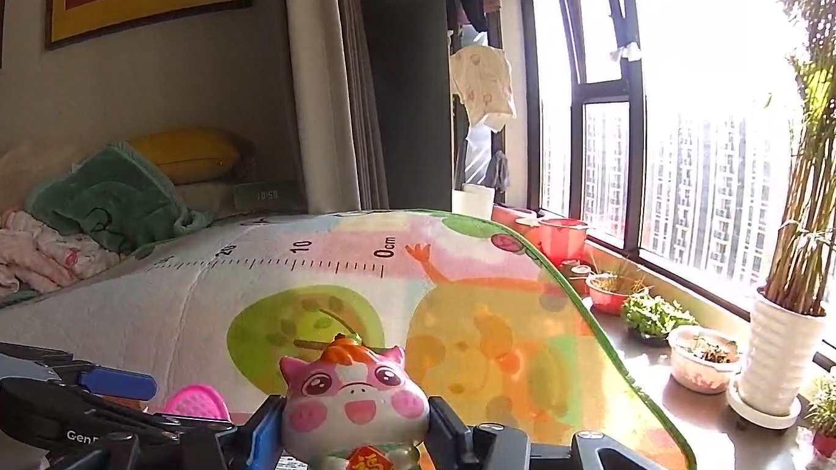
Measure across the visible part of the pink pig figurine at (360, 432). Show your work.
True size: about 3.8 cm
Endpoints: (282, 436), (426, 430)
Apparent size = sqrt((426 - 282)^2 + (436 - 430)^2) = 144 px
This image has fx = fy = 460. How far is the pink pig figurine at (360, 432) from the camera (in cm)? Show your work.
Distance = focal length * true size / apparent size = 460 * 3.8 / 144 = 12.1 cm
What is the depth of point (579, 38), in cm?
242.7
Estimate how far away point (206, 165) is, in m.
1.033
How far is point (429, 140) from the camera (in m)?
0.974
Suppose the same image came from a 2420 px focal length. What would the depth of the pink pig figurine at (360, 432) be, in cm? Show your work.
Distance = focal length * true size / apparent size = 2420 * 3.8 / 144 = 63.9 cm
